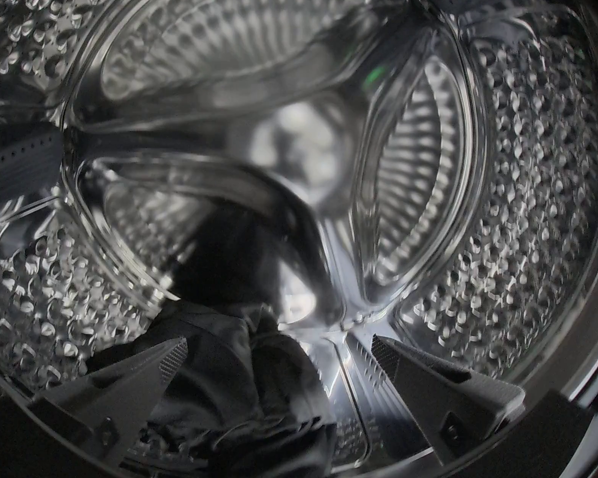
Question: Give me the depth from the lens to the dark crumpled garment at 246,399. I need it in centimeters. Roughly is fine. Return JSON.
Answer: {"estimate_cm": 11}

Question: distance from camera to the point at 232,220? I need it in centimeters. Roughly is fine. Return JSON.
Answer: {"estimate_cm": 19}

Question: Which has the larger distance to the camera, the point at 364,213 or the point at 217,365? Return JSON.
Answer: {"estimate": "point at 364,213"}

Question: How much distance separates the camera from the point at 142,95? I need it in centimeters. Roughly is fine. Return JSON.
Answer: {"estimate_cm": 12}

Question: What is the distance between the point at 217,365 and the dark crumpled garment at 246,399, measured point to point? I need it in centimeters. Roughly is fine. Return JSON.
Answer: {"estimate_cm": 3}

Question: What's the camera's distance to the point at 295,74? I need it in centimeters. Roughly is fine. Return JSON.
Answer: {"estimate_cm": 13}

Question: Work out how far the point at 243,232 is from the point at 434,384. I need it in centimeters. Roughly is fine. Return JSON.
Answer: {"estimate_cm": 19}

